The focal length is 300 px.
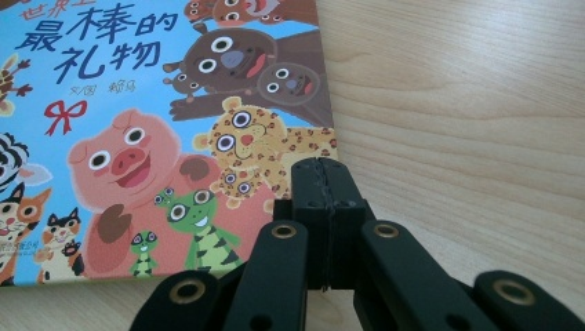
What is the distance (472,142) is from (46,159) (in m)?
0.200

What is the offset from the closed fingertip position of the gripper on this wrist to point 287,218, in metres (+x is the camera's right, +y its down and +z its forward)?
(-0.010, 0.008, -0.030)

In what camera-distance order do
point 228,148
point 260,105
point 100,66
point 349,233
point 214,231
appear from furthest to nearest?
point 100,66 > point 260,105 > point 228,148 > point 214,231 > point 349,233

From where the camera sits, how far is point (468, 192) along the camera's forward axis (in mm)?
130

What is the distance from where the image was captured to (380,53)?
0.175 m

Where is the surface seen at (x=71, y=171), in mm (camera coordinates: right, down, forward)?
(-94, 3, 126)

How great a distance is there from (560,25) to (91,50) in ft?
0.874

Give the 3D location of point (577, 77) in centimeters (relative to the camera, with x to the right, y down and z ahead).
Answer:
(14.4, -4.4, 15.1)

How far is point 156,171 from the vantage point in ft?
0.382

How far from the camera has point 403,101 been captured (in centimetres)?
15.7

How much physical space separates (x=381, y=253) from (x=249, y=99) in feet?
0.336

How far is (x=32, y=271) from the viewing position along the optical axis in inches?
4.61

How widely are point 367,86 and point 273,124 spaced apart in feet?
0.224

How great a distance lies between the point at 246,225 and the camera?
9.8 centimetres

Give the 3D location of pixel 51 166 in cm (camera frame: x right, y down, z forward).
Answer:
(-11.0, 0.0, 13.7)

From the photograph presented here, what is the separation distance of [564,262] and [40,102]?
0.815 ft

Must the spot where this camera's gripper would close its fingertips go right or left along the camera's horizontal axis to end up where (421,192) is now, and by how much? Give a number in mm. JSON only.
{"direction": "right", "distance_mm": 49}

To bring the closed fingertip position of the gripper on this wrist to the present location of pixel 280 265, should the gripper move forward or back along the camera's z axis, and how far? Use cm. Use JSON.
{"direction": "back", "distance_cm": 5.3}

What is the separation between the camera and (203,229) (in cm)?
9.9

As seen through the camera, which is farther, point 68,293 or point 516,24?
point 516,24

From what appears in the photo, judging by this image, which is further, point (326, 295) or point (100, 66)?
point (100, 66)

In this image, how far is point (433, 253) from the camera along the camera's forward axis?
0.396 feet

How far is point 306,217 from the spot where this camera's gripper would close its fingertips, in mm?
39

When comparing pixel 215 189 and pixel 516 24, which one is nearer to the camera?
pixel 215 189

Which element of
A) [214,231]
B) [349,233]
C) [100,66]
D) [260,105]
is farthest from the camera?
[100,66]

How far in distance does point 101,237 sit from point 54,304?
5.5 centimetres

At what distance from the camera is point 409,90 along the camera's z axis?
0.160 meters
